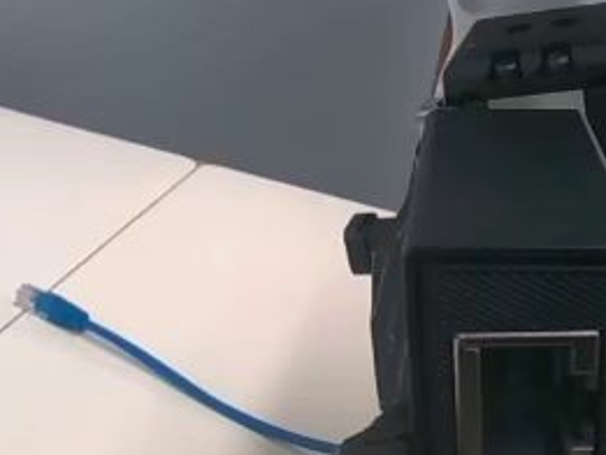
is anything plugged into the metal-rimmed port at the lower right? no, it's empty
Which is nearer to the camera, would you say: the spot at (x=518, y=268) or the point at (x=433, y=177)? spot at (x=518, y=268)
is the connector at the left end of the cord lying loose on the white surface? yes, it's loose
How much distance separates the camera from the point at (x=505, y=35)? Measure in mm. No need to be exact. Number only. 188
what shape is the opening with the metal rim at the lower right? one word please rectangular
